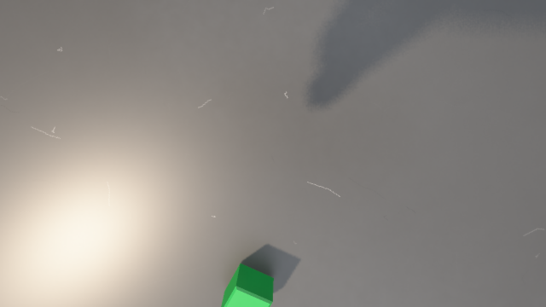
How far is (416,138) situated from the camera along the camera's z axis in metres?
0.176

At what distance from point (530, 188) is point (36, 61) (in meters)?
0.258

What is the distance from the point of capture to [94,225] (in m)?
0.196

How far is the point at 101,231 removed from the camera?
7.74 inches

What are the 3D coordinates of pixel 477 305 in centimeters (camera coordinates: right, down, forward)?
(12.1, 9.0, 20.6)

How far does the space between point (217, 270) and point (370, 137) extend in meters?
0.115

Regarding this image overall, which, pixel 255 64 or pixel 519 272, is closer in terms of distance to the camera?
pixel 255 64

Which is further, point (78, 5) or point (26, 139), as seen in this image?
point (26, 139)

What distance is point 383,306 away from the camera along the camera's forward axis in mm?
208

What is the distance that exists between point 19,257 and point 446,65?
25.6 centimetres

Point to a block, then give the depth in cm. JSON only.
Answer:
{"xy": [248, 289], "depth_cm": 18.3}

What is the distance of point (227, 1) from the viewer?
0.519ft

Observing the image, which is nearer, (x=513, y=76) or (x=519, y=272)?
(x=513, y=76)

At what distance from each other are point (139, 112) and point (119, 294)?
0.374 ft

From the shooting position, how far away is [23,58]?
168 mm

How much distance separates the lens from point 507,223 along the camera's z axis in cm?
18.9

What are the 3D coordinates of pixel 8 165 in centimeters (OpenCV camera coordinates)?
(-14.1, 0.7, 18.6)

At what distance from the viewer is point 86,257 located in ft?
0.663
